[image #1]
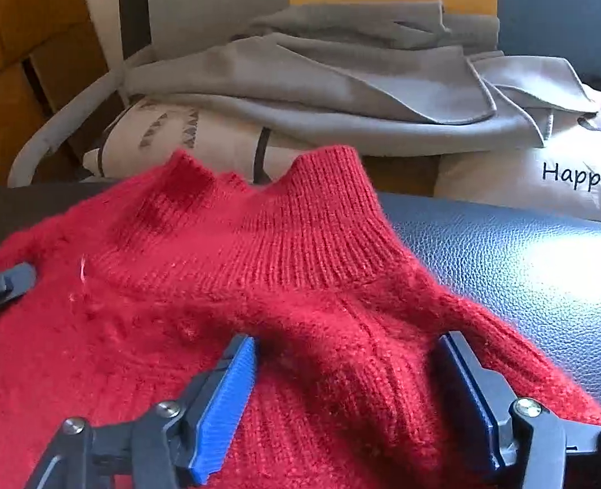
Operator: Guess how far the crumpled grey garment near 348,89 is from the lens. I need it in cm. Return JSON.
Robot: {"estimate_cm": 40.2}
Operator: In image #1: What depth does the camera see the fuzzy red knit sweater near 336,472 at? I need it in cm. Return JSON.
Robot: {"estimate_cm": 8.8}
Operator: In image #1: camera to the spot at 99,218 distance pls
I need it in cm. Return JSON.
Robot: {"estimate_cm": 19.7}
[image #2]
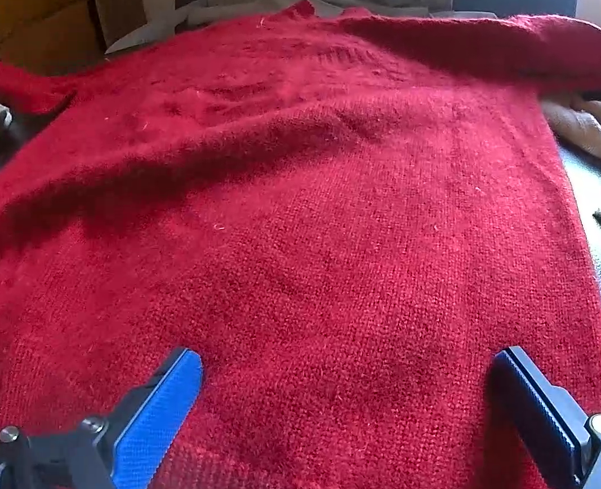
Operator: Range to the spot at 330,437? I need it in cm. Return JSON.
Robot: {"estimate_cm": 9.0}
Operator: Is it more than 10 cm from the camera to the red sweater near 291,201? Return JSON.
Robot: {"estimate": true}
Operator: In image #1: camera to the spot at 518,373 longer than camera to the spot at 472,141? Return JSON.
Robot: {"estimate": false}
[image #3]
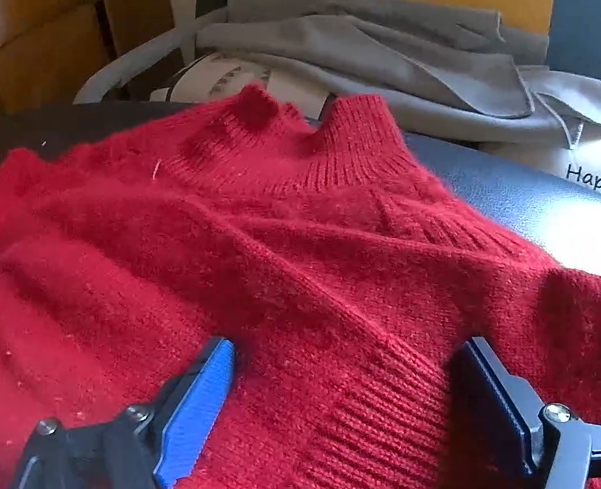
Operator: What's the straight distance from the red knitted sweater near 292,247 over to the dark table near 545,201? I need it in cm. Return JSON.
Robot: {"estimate_cm": 15.8}
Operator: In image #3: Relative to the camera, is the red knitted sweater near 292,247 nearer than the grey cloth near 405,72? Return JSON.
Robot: {"estimate": true}
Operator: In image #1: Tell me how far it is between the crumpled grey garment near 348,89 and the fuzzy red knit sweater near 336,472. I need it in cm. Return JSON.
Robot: {"estimate_cm": 41.2}
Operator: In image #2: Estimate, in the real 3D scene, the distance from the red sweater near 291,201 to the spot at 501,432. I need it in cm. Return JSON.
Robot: {"estimate_cm": 12.1}
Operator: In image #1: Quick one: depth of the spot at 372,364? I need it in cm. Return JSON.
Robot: {"estimate_cm": 10.0}
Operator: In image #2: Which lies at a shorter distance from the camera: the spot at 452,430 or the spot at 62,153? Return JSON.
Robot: {"estimate": "spot at 452,430"}
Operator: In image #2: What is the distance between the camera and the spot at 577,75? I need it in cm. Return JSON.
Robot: {"estimate_cm": 20.3}
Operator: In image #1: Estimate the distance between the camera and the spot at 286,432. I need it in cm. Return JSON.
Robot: {"estimate_cm": 9.9}
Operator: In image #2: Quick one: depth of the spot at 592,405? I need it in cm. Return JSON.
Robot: {"estimate_cm": 7.5}
